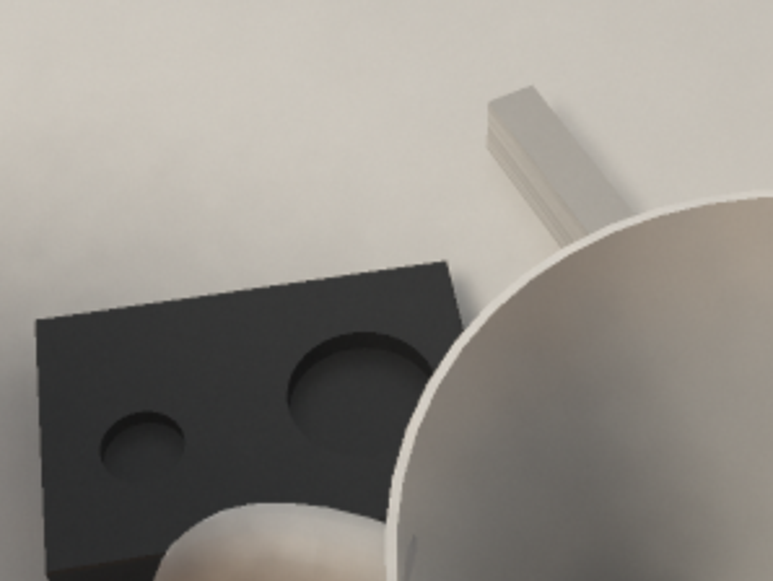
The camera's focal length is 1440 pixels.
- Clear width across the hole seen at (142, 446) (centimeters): 1.5cm
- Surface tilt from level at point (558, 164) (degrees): 1 degree
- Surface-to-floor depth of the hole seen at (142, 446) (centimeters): 0.4cm
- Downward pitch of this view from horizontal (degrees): 51 degrees
